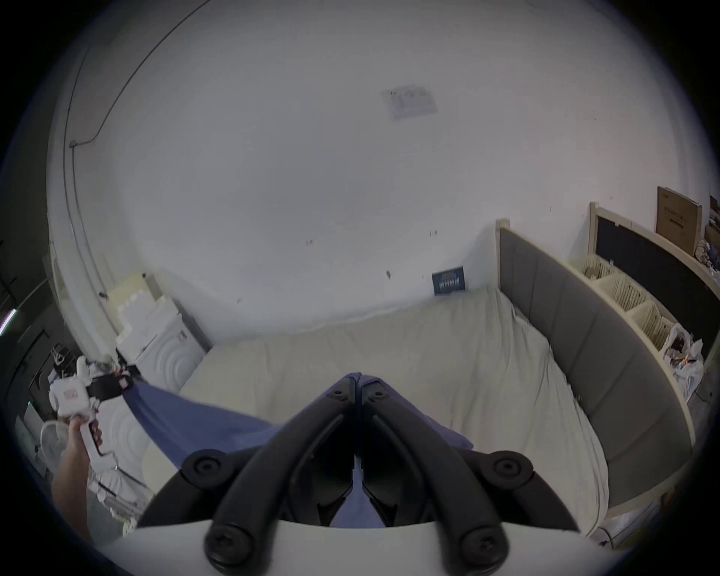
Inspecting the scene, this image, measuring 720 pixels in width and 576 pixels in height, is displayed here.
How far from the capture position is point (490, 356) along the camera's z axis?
0.638 metres

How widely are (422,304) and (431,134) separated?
33.10 inches

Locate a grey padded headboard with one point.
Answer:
[584, 342]

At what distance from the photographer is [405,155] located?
0.828 m

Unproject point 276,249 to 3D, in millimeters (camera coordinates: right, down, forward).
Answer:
(-456, -209, 1092)

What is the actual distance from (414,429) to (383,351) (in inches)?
33.41

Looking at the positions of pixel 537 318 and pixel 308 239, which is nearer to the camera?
pixel 537 318

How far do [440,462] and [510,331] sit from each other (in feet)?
2.769

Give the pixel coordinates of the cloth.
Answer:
(202, 425)

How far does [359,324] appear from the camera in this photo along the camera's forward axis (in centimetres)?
110.3

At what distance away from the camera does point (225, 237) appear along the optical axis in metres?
1.070

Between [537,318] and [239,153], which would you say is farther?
[239,153]

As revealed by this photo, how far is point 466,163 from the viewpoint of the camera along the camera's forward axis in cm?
81.1

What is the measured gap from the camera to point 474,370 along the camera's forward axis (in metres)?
0.624

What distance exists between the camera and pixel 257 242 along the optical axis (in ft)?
3.533

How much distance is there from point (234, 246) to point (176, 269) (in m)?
0.670

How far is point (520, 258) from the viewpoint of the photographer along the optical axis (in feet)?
2.271

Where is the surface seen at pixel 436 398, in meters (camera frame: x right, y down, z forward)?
(0.245, 0.356, 0.600)

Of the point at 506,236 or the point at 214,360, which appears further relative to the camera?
the point at 214,360
